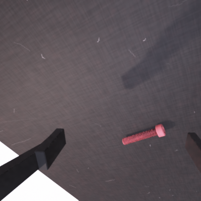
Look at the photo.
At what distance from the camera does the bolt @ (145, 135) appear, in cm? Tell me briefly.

I'd say 17.1 cm.

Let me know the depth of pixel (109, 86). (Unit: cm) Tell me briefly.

Estimated at 15.8 cm.

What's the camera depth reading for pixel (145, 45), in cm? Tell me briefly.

12.3 cm or so.

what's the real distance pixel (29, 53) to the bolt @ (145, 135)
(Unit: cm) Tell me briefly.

The distance is about 16.6 cm.

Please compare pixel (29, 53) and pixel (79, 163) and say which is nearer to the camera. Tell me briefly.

Pixel (29, 53) is nearer.

